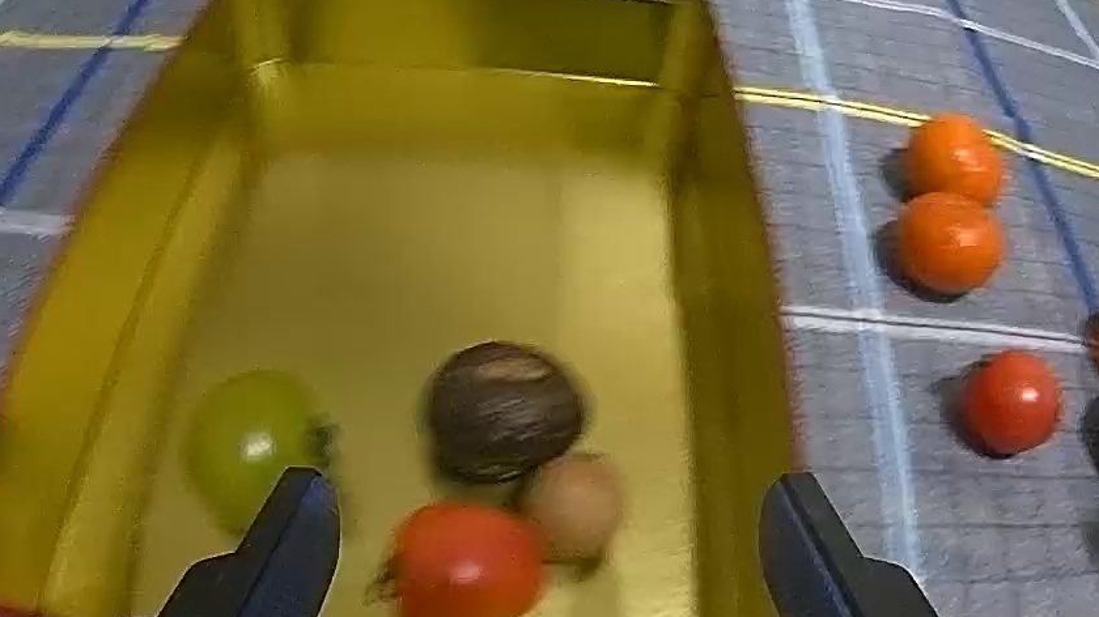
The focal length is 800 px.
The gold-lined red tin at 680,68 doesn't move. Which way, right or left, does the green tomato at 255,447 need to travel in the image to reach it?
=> Right.
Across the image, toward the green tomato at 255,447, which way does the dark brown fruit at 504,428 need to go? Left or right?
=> Left.
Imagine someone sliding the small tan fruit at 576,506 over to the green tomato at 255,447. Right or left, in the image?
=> Left.
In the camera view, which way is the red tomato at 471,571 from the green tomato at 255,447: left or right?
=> Right.
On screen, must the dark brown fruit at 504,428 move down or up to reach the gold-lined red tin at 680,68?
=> Up.
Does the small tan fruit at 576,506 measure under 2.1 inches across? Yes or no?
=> Yes.
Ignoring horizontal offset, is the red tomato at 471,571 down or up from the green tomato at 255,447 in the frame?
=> Down.
